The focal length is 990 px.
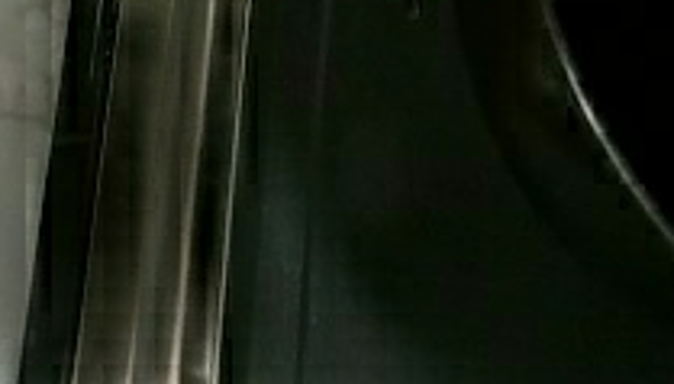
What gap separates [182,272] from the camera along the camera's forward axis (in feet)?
0.685

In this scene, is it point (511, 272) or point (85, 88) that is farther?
point (511, 272)

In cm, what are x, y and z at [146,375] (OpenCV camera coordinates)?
(-3.9, 3.8, 20.2)

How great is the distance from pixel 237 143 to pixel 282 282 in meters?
0.035

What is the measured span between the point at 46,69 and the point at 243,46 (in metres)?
0.053

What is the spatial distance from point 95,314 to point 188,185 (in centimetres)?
3.4

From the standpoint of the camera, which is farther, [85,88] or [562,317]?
[562,317]

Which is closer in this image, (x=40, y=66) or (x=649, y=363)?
(x=40, y=66)

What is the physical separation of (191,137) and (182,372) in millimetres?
50

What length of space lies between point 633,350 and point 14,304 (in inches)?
6.72

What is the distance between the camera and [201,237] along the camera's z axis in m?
0.213

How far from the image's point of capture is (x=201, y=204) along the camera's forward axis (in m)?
0.213

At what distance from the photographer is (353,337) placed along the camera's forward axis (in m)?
0.242

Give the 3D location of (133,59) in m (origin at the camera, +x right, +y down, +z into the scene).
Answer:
(-0.044, -0.029, 0.212)

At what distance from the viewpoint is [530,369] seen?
27.0 cm

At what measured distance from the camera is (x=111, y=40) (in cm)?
21.2

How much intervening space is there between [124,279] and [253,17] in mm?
65

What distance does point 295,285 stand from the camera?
232 mm

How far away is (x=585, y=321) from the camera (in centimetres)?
28.2

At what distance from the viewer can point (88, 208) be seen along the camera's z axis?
20.4cm

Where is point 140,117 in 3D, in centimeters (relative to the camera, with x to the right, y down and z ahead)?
(-4.2, -1.6, 21.0)
